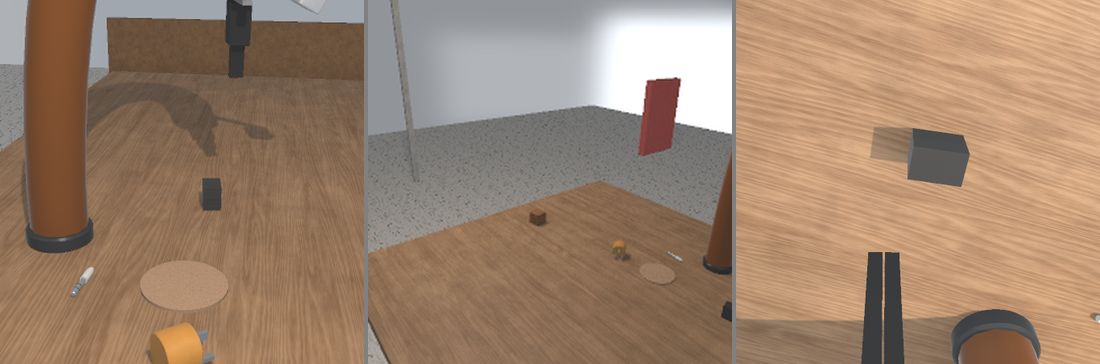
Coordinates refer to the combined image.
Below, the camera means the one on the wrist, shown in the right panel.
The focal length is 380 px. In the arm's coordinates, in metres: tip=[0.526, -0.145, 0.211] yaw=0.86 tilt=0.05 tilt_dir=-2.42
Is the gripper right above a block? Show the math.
Block: pixel (937, 157)
Going straight down, the gripper lands at: (896, 102)
Offset right in the picture: about 0.032 m
Offset up in the picture: about -0.029 m
Picture right, in the arm's axes = (cos(yaw), sin(yaw)) = (cos(0.86), sin(0.86)) = (0.652, 0.758)
Picture up, in the arm's axes = (-sin(yaw), cos(yaw)) = (-0.758, 0.652)
Move = offset right * picture right + offset up * picture up = 0.032 * (0.652, 0.758) + (-0.029) * (-0.758, 0.652) = (0.043, 0.005) m
New position = tip + move = (0.526, -0.145) + (0.043, 0.005) = (0.569, -0.140) m
Length of the move = sqrt(0.043^2 + 0.005^2) = 0.043 m
Lined up (within 0.02 m)? 0.043 >= 0.02, so no
